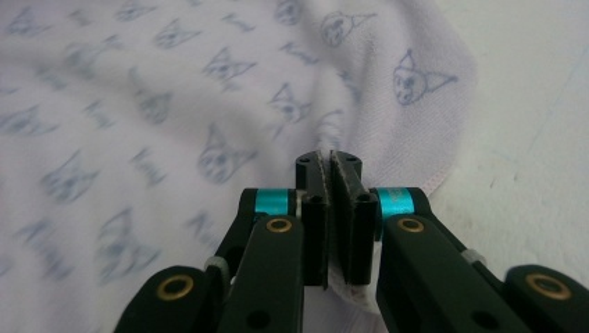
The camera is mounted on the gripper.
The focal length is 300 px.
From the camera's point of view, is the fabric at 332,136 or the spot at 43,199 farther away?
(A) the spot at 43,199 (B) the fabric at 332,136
(A)
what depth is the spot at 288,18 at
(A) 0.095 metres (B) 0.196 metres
(B)
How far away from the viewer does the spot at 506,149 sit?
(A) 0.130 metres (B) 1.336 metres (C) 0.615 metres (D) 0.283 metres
(A)
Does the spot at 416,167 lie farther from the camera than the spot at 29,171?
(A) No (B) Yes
(A)
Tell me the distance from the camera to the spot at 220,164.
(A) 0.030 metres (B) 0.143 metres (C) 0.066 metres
(B)
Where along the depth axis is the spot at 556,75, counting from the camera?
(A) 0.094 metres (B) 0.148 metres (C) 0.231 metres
(B)
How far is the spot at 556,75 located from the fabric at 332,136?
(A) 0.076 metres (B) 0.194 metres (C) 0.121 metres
(C)
